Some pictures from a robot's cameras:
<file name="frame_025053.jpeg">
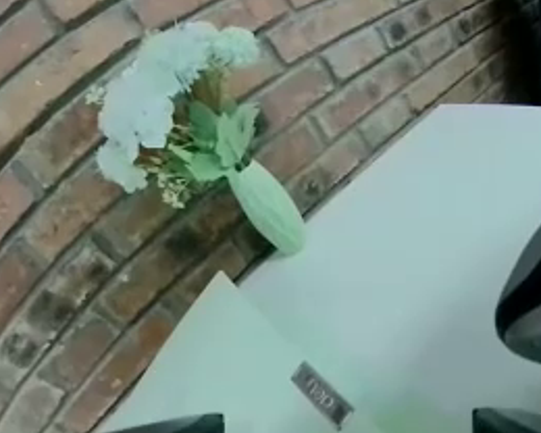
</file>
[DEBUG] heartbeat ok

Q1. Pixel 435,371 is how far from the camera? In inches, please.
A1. It's roughly 7.6 inches from the lens.

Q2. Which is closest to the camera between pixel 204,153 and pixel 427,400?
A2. Pixel 427,400 is in front.

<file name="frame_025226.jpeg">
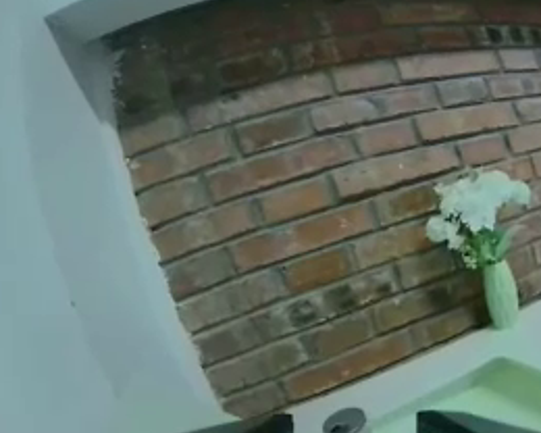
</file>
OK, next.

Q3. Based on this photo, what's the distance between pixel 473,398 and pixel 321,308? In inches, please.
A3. Around 10.3 inches.

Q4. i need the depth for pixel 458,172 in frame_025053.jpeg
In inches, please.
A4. About 13.4 inches.

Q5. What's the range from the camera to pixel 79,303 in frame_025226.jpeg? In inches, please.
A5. That's 12.4 inches.

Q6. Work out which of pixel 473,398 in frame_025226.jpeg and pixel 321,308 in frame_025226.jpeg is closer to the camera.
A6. Pixel 473,398 in frame_025226.jpeg sits closer.

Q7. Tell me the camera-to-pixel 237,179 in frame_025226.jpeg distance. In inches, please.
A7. Depth: 19.6 inches.

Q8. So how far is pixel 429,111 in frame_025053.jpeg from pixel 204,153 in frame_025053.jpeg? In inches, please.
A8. Straight line: 16.4 inches.

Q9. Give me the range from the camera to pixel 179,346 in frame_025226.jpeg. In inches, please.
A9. Roughly 18.3 inches from the viewpoint.

